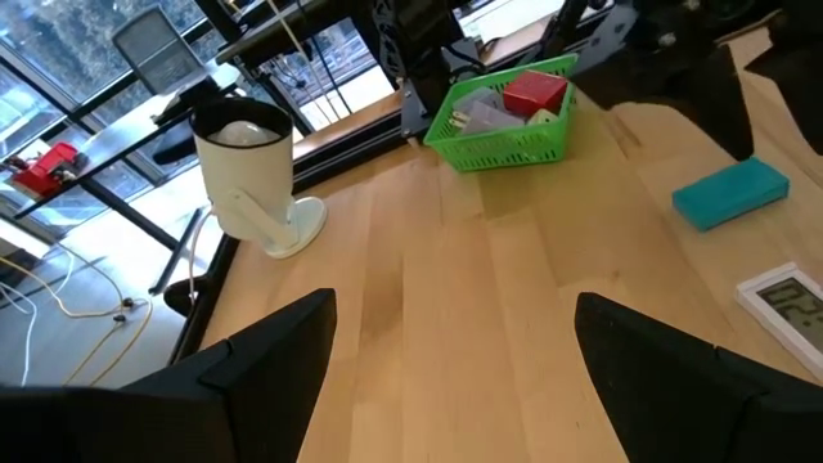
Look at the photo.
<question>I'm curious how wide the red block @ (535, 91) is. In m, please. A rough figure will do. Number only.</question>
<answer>0.06</answer>
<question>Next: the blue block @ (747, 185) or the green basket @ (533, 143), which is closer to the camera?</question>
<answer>blue block</answer>
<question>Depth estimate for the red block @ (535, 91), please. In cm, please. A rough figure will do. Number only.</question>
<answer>42</answer>
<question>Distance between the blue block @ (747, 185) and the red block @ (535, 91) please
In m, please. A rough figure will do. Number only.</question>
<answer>0.20</answer>
